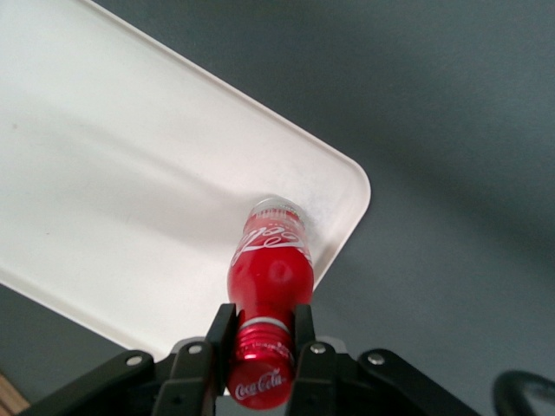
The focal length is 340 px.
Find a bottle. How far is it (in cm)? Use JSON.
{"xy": [270, 277], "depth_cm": 16.4}
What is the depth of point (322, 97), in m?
0.294
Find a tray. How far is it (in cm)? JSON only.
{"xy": [137, 162], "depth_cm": 30.3}
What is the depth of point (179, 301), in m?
0.328
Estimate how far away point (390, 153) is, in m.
0.303
